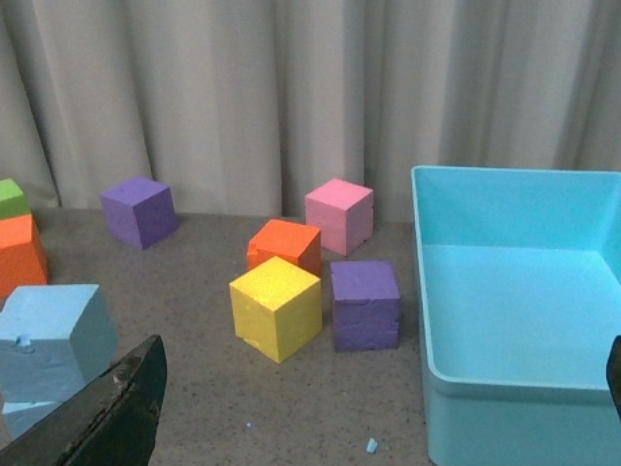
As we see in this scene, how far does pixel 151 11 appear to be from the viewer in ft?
2.057

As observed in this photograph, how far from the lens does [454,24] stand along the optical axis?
23.22 inches

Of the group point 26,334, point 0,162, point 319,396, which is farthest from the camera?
point 0,162

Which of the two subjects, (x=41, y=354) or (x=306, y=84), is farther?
(x=306, y=84)

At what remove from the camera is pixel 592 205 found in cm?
59.9

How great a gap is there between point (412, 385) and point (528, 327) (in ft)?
0.463

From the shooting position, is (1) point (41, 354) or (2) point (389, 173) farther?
(2) point (389, 173)

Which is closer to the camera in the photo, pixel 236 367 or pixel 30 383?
pixel 30 383

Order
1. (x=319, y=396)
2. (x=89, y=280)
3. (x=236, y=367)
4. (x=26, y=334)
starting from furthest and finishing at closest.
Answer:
(x=89, y=280) > (x=236, y=367) > (x=319, y=396) > (x=26, y=334)

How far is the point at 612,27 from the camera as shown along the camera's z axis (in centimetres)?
60.4

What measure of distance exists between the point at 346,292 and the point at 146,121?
15.21 inches

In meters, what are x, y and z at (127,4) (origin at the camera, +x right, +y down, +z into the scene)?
(-0.212, -0.264, 0.625)

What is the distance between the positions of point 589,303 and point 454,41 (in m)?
0.322

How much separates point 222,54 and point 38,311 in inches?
14.18

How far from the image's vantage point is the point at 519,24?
61.7cm

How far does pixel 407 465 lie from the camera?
38.9cm

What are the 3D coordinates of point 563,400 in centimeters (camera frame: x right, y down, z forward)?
(15.6, 10.3, 32.3)

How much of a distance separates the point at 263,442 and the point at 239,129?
1.263 ft

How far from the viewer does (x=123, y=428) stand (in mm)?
84

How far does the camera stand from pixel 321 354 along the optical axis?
490mm

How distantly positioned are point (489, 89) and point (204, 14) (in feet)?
1.170

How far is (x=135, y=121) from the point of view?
0.682 m

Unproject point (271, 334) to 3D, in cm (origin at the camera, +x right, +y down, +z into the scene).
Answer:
(-3.4, 8.9, 47.2)
